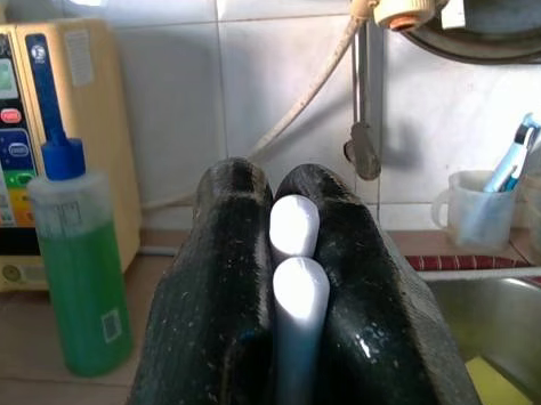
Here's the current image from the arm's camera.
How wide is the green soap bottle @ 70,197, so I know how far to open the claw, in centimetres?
My estimate is 5.6 centimetres.
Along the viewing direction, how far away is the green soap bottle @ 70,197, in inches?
Looks like 13.7 inches.
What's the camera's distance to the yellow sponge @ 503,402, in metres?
I'd estimate 0.485 metres.
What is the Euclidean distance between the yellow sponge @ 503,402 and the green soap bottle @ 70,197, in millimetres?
Around 491 millimetres.
